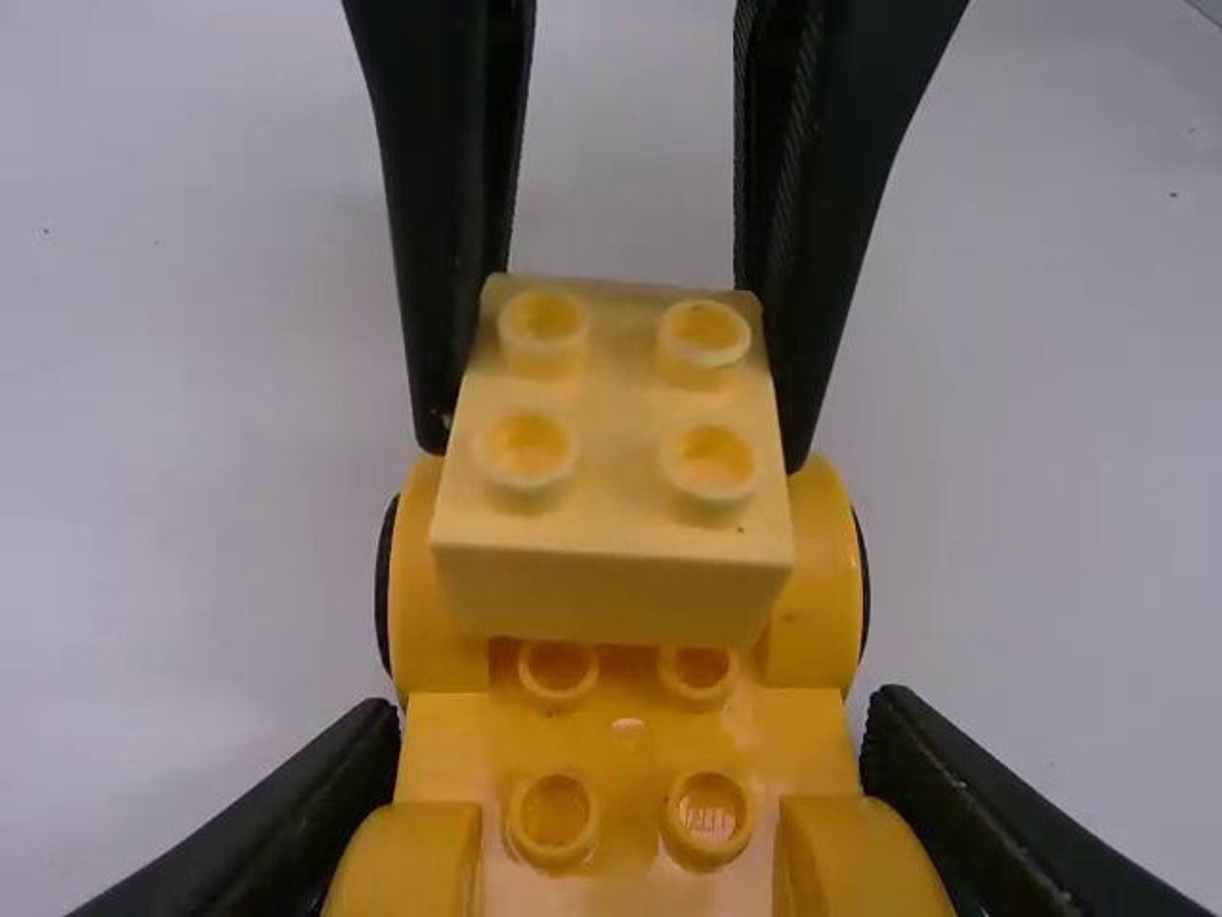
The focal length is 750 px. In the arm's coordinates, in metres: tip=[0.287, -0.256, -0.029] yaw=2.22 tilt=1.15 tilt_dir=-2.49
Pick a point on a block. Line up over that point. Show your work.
Block: pixel (613, 501)
Where the gripper would land: (631, 736)
Offset right in the picture ≈ 0.000 m
Offset up in the picture ≈ 0.008 m
Picture right, in the arm's axes = (cos(yaw), sin(yaw)) = (cos(2.22), sin(2.22)) = (-0.605, 0.797)
Picture up, in the arm's axes = (-sin(yaw), cos(yaw)) = (-0.797, -0.605)
Move = offset right · picture right + offset up · picture up = 0.000 · (-0.605, 0.797) + 0.008 · (-0.797, -0.605) = (-0.006, -0.005) m
Goal = tip + move = (0.287, -0.256) + (-0.006, -0.005) = (0.281, -0.261) m
Length of the move = √((-0.006)² + (-0.005)²) = 0.008 m
Lined up to begin with (within 0.02 m)? 0.008 < 0.02, so yes
